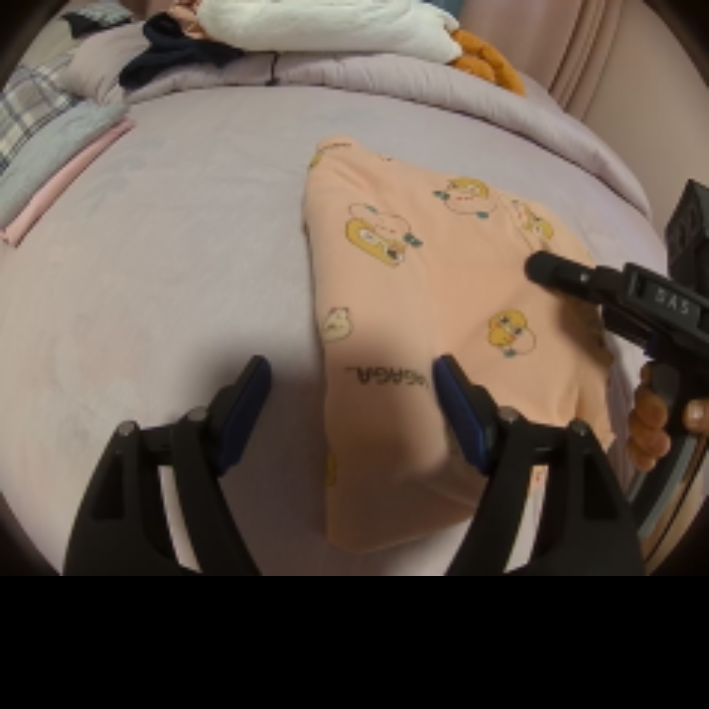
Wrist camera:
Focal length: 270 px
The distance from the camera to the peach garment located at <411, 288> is 119 millimeters.
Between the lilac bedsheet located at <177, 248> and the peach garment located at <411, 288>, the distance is 143 millimeters.
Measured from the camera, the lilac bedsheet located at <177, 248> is 145 millimeters away.
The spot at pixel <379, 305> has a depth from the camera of 106 millimeters.
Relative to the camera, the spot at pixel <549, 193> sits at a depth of 277 millimeters.
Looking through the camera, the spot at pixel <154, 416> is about 90 millimeters away.
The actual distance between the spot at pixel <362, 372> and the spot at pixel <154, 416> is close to 100 millimeters.
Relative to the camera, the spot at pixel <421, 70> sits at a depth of 339 millimeters.
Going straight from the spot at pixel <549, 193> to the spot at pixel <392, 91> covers 293 millimeters.
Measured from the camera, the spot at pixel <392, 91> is 359 millimeters away.
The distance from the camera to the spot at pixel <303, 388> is 113 millimeters.
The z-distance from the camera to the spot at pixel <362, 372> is 92 millimeters.
